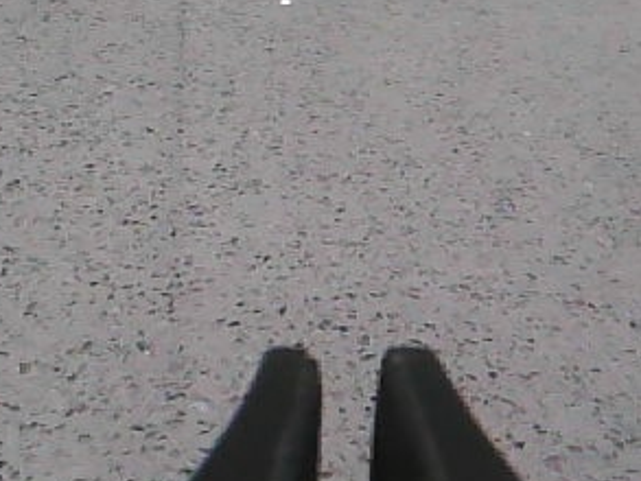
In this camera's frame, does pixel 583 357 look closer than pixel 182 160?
Yes

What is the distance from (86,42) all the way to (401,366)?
0.30 m

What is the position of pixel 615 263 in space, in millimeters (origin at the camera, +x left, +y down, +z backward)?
(-81, 6, -298)

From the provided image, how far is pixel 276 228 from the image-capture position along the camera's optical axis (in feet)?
0.96

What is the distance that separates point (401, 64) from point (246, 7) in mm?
75

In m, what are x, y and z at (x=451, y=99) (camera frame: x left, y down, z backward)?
(-0.047, -0.050, -0.378)

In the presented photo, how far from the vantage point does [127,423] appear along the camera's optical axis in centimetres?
22.7

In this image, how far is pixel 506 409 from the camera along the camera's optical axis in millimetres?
242

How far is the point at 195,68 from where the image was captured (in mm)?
379

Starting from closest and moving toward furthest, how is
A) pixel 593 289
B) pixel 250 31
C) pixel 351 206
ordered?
1. pixel 593 289
2. pixel 351 206
3. pixel 250 31

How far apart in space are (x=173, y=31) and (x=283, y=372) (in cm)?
31.8

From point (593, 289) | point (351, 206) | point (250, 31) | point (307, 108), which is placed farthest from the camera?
point (250, 31)

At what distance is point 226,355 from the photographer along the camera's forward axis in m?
0.25

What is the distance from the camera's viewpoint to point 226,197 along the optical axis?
0.30 metres

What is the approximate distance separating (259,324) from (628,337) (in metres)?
0.09

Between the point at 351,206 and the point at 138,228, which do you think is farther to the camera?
the point at 351,206

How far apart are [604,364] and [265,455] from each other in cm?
18.4

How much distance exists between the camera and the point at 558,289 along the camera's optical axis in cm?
28.4

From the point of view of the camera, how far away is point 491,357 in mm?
257

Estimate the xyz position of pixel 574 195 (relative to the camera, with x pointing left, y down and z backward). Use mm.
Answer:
(-77, -14, -327)

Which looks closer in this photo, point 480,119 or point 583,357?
point 583,357

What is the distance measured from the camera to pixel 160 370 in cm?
24.1

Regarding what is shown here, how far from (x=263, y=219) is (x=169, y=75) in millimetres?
97
